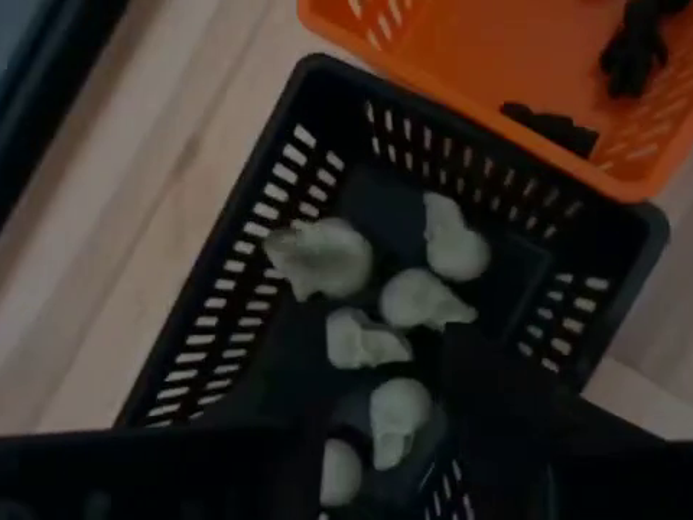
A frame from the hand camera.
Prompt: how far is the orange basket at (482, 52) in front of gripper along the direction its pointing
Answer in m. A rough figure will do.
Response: 0.10 metres

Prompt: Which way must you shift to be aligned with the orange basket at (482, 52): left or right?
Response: Right

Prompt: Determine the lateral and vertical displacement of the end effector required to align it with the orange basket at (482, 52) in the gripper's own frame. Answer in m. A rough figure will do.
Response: 0.03 metres to the right, then 0.07 metres up

